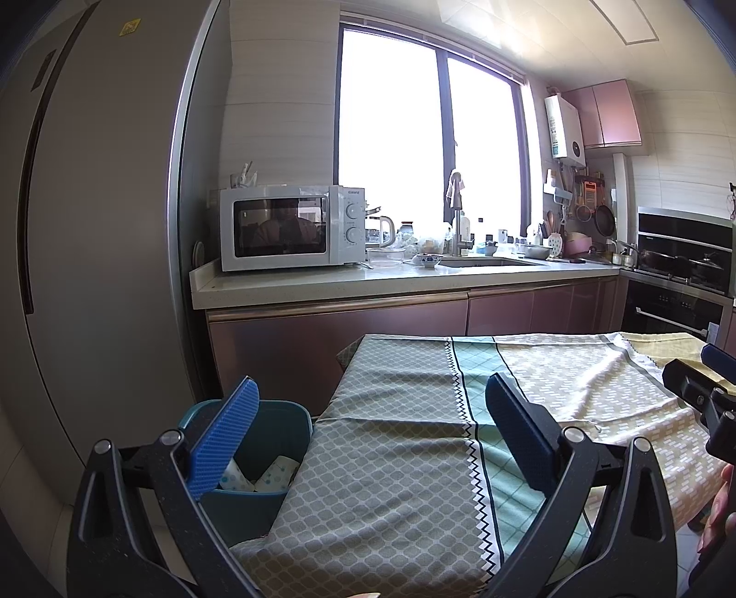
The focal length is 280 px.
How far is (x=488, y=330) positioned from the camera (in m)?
0.885

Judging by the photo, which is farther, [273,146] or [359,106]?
[359,106]

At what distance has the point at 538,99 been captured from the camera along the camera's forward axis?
1494 millimetres

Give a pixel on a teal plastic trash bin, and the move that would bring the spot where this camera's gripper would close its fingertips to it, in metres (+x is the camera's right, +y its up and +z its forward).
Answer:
[277,428], offset (-0.150, -0.175, 0.273)

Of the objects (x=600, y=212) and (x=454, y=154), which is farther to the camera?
(x=600, y=212)

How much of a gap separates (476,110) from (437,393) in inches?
74.15

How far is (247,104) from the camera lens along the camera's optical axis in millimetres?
935

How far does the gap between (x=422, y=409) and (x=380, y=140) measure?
4.543 ft

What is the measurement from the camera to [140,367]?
45.0 centimetres

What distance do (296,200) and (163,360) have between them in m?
0.561

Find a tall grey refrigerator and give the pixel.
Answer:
(91, 230)

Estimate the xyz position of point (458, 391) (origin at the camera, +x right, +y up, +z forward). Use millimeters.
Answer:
(118, -126, 354)

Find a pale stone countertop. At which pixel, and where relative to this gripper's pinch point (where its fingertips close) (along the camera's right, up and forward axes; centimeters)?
(414, 280), offset (11.5, 7.9, 61.6)

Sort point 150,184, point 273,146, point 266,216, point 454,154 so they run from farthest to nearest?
point 454,154 > point 273,146 > point 266,216 > point 150,184

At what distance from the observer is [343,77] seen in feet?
3.834

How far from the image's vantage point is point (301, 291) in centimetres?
64.3

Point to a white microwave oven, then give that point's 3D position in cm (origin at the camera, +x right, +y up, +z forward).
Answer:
(287, 228), at (-24.5, 20.2, 79.4)

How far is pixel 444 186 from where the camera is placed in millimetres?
1504

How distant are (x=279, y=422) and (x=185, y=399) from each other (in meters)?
0.286

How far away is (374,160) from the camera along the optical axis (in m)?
1.335

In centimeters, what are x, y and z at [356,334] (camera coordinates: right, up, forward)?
(-3.6, -9.3, 71.3)
